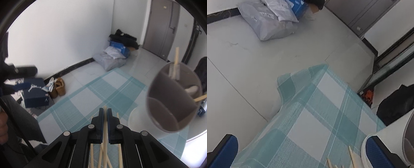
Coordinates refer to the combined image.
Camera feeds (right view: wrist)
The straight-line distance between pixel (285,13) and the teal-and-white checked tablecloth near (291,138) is 1028 mm.
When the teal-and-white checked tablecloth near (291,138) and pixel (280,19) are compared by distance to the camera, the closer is the teal-and-white checked tablecloth near (291,138).
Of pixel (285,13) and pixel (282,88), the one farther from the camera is pixel (285,13).
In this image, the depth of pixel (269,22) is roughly 904 mm.
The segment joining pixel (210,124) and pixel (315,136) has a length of 481 mm.
